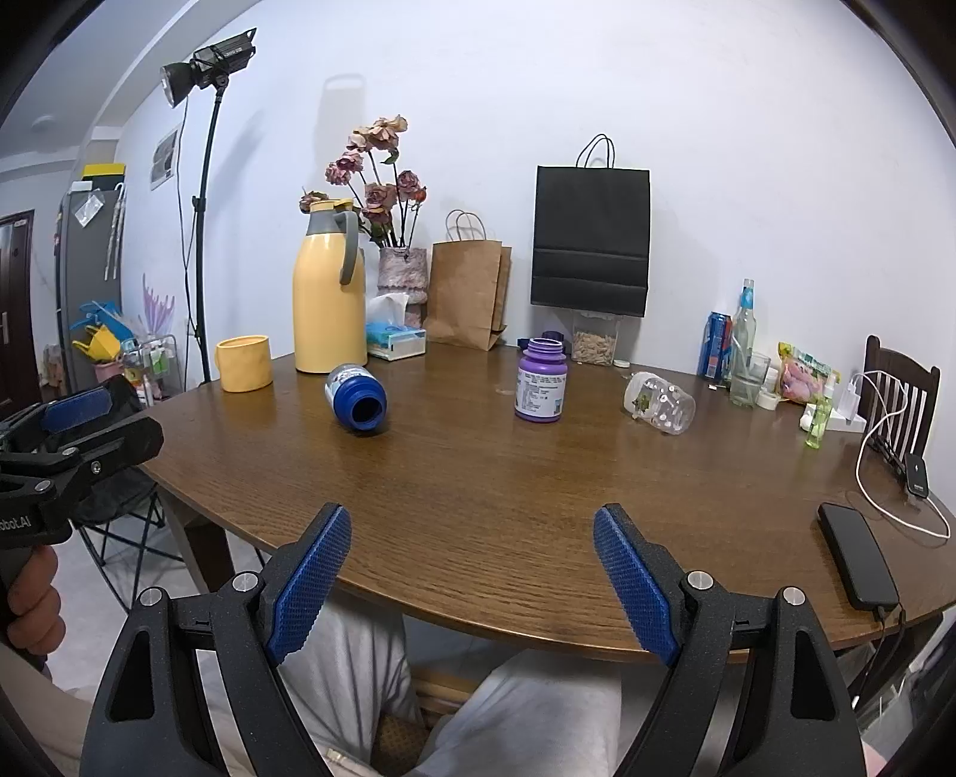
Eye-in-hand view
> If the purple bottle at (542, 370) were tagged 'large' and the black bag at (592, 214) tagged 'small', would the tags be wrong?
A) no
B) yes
B
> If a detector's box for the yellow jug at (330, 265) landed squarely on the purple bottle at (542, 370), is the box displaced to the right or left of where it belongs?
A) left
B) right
B
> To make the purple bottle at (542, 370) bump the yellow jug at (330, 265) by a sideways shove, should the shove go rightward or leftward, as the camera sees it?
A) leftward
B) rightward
A
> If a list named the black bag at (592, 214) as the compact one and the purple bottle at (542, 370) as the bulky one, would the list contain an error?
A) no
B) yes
B
